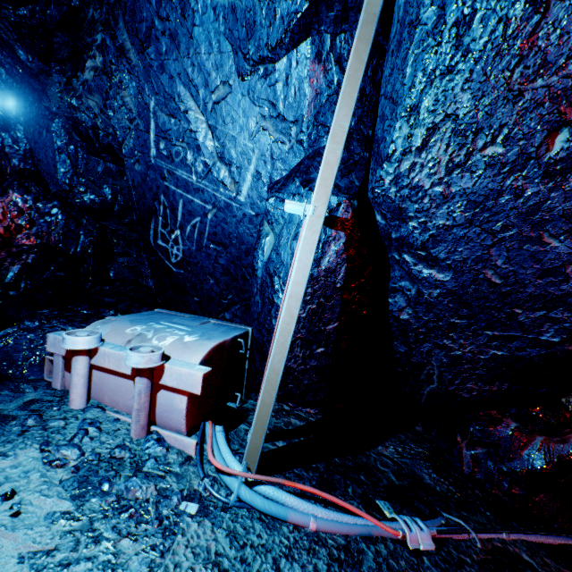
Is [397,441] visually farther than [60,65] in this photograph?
No

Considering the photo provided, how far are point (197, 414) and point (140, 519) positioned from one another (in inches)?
35.2

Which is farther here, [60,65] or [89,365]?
[60,65]

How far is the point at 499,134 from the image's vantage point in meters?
1.38

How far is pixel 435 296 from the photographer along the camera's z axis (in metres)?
2.18

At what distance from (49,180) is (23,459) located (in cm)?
569

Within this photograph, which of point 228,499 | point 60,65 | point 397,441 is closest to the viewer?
point 228,499

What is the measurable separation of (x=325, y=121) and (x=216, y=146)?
45.2 inches

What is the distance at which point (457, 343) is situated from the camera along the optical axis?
92.2 inches

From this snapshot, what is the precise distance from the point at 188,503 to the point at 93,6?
4851 millimetres

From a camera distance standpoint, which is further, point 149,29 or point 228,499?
point 149,29

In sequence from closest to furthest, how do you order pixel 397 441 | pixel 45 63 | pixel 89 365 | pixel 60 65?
pixel 89 365, pixel 397 441, pixel 60 65, pixel 45 63

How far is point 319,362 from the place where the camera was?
9.87ft

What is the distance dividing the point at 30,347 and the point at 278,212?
2.98m

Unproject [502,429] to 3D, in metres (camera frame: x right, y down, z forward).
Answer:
(1.96, 1.30, 2.58)

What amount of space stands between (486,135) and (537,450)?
266 centimetres

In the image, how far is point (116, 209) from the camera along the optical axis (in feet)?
16.2

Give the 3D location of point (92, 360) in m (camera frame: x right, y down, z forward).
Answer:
(-1.64, 0.63, 2.42)

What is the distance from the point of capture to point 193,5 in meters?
2.35

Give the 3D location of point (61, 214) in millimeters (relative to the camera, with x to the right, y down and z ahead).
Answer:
(-4006, -1282, 5098)

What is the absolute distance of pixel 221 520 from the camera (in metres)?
1.65

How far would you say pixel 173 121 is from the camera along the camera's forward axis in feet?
9.77

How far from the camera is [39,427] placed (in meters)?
2.04
